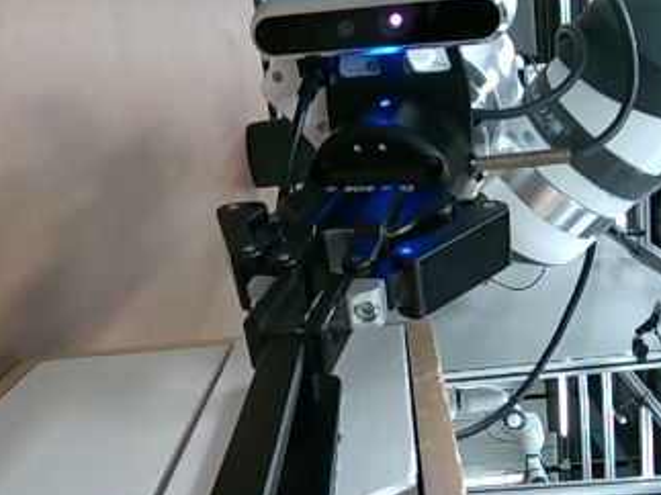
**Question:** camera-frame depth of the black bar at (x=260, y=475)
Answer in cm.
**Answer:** about 18.1 centimetres

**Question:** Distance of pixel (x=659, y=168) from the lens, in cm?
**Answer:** about 49.0 centimetres

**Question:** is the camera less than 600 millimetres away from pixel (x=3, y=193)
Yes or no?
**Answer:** yes

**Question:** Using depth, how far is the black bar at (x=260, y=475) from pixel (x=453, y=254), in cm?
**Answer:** about 17.7 centimetres

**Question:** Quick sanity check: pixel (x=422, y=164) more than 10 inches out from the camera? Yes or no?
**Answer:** yes

